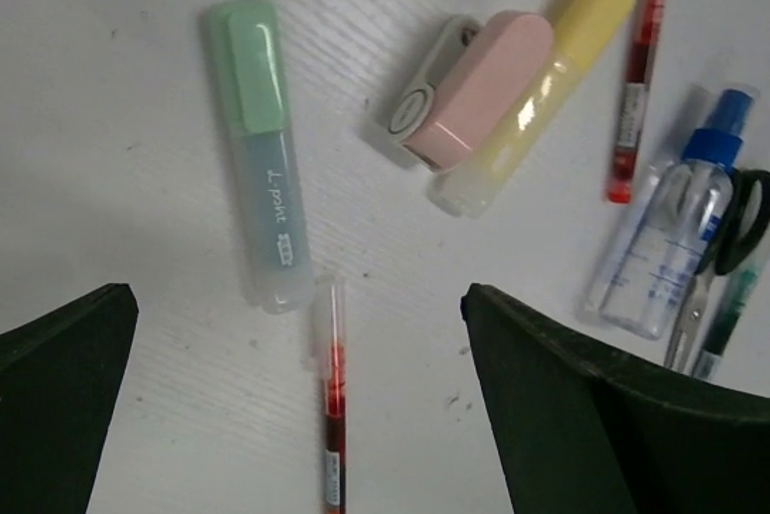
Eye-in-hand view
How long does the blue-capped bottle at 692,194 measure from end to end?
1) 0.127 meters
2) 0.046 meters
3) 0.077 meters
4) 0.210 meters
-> 1
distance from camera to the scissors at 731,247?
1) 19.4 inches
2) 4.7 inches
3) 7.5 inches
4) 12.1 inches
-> 4
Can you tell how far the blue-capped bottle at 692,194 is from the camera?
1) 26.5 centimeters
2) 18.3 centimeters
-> 1
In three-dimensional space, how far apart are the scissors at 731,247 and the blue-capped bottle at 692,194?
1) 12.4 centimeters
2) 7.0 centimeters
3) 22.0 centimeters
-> 2
